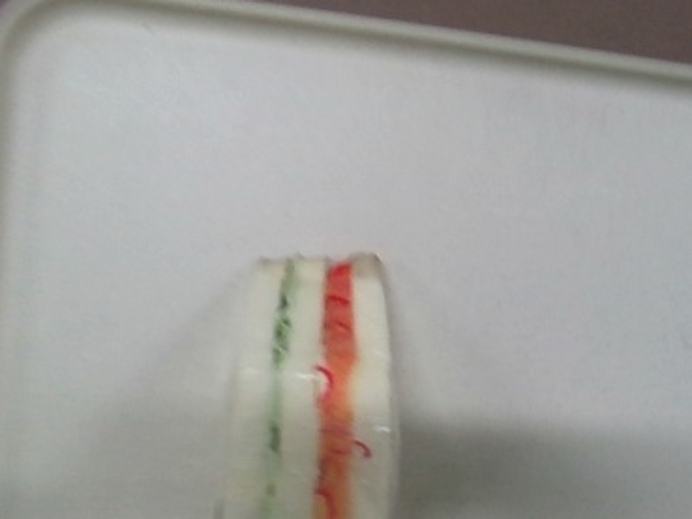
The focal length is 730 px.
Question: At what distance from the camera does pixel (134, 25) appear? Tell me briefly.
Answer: Pixel (134, 25) is at a depth of 28.1 centimeters.

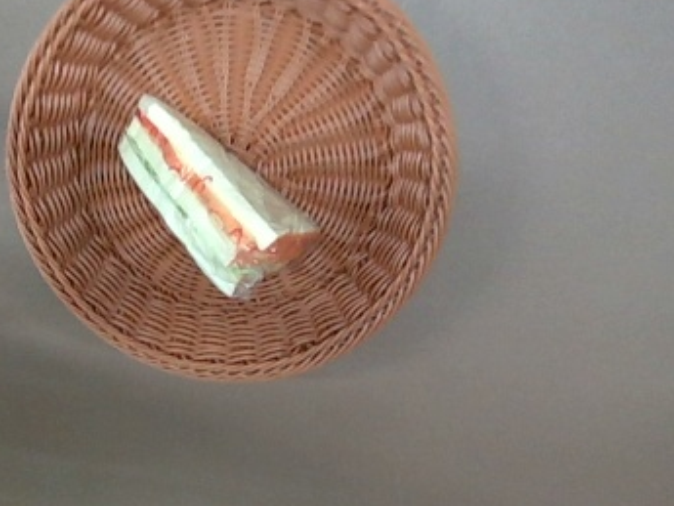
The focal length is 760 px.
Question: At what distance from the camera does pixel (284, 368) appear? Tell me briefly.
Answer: Pixel (284, 368) is at a depth of 53.4 centimeters.

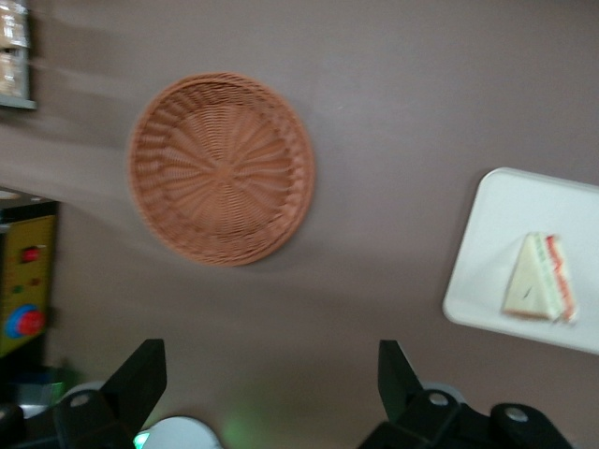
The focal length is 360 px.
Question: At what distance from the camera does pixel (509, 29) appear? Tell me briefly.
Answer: Pixel (509, 29) is at a depth of 53.5 centimeters.

